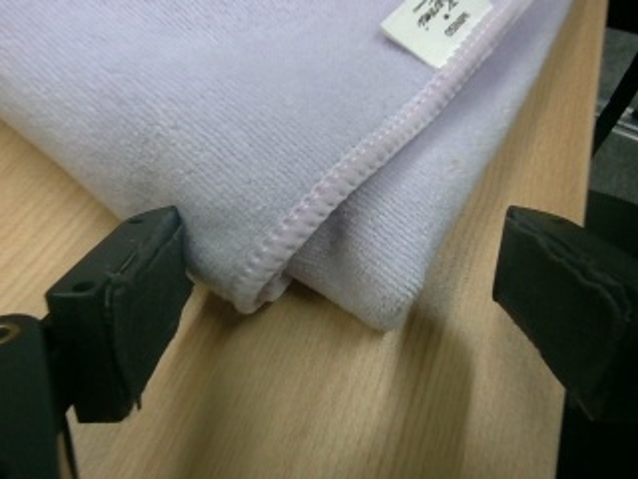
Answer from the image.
(1) Compare pixel column 158, row 430 with pixel column 559, row 96: which one is closer to the camera?
Solution: Pixel column 158, row 430.
(2) From the camera, how far is pixel column 208, row 38? Roughly is fine.
Solution: Roughly 105 mm.
(3) Which is farther away in this picture, pixel column 357, row 332 or the stitched hem at column 355, row 170?
Solution: Pixel column 357, row 332.
(4) What's the length of the vector from the stitched hem at column 355, row 170 to pixel column 118, row 120? Roughly is fine.
Solution: Roughly 52 mm.
